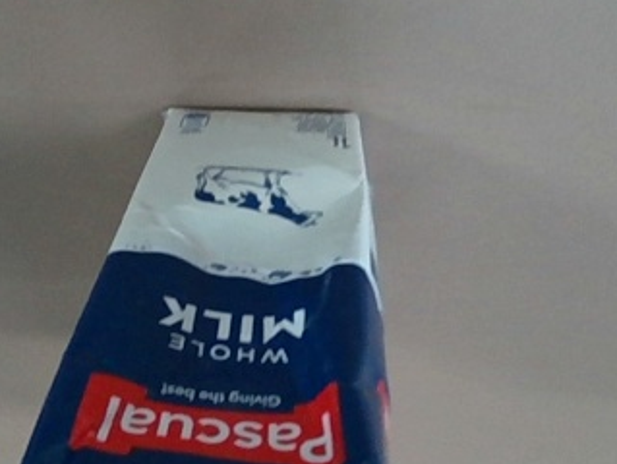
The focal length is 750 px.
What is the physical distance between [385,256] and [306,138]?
0.260 feet

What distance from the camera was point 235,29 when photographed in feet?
0.913

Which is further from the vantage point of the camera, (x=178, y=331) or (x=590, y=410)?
(x=590, y=410)

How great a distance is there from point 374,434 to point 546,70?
19.2cm

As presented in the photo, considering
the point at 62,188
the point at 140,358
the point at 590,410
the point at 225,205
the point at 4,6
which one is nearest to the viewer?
the point at 140,358

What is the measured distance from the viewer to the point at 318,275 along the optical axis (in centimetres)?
18.8

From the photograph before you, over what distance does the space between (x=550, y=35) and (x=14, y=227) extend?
0.227 m

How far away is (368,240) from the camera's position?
0.209 m

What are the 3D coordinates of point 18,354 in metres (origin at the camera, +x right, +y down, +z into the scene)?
(-0.137, 0.058, 0.343)

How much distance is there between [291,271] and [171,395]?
2.10 inches

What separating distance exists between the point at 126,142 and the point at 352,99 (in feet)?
0.299

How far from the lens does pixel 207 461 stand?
0.133 m

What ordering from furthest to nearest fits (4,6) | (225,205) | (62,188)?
(62,188) → (4,6) → (225,205)

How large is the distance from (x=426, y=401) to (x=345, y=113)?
0.491 feet

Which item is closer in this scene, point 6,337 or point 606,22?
point 606,22

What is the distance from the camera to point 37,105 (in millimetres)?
289

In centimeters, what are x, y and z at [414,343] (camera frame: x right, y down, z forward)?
(4.8, 5.1, 34.4)

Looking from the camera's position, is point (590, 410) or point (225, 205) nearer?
point (225, 205)

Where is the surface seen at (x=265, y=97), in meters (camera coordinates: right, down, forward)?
(-0.017, -0.052, 0.291)

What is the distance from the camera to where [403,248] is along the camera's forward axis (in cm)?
32.2

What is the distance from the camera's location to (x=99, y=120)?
29.3 centimetres

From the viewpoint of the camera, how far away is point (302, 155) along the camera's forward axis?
0.252m

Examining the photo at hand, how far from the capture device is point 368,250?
0.667ft
